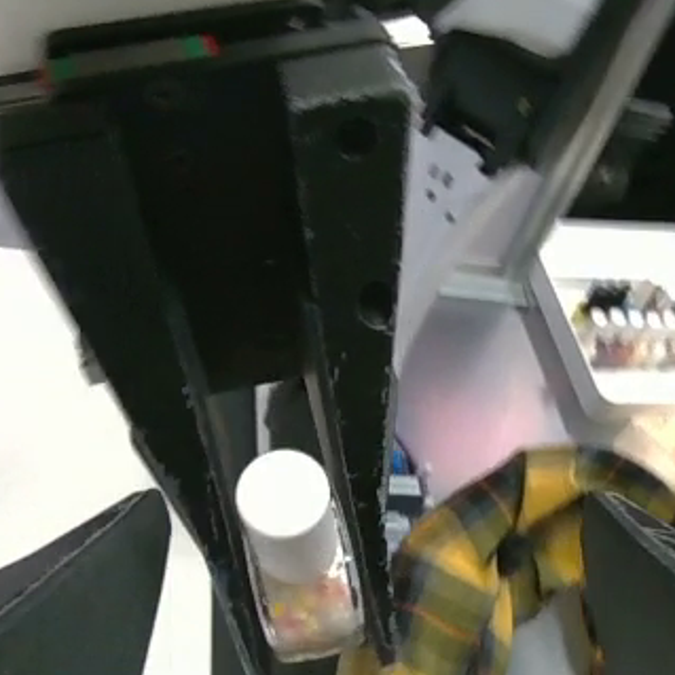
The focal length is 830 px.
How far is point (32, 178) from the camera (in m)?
0.133
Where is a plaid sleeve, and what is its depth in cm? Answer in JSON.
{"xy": [491, 553], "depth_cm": 66.1}
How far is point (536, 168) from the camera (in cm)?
48.2
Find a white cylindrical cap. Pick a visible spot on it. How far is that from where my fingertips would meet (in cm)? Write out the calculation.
Where the fingertips would meet: pixel (372, 508), depth ≈ 14.9 cm
White cylindrical cap: pixel (284, 506), depth ≈ 14.9 cm
Ahead = object depth − fingertip depth = 14.9 − 14.9 = 0.0 cm
Right of the fingertips ≈ -1.6 cm
Down from the fingertips ≈ 0.0 cm
Straight-line distance = √(ahead² + right² + down²) = √(0.0² + (-1.6)² + 0.0²) = 1.6 cm
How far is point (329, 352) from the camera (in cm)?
16.3
